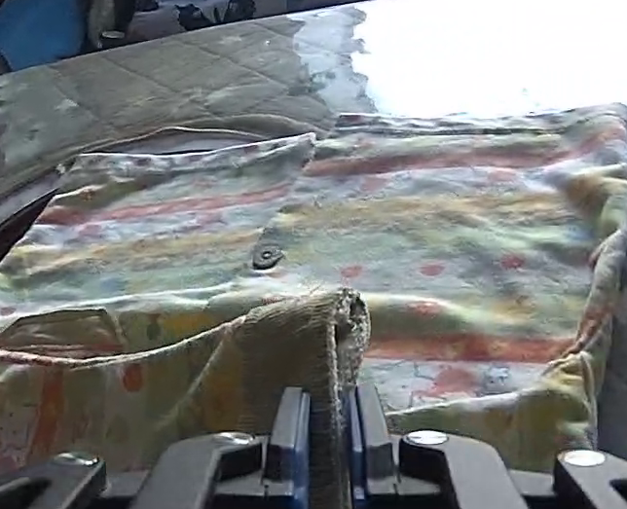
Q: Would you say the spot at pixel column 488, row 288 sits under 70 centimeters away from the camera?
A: Yes
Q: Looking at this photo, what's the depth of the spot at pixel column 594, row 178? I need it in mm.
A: 299 millimeters.
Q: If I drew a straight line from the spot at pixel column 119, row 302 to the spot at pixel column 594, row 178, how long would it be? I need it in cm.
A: About 21.8 centimeters.
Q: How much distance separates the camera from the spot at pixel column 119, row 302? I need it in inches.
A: The camera is 12.6 inches from the spot at pixel column 119, row 302.
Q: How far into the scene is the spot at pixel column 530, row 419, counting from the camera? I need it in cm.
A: The depth is 20.8 centimeters.
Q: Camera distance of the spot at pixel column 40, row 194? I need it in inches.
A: It's 17.8 inches away.
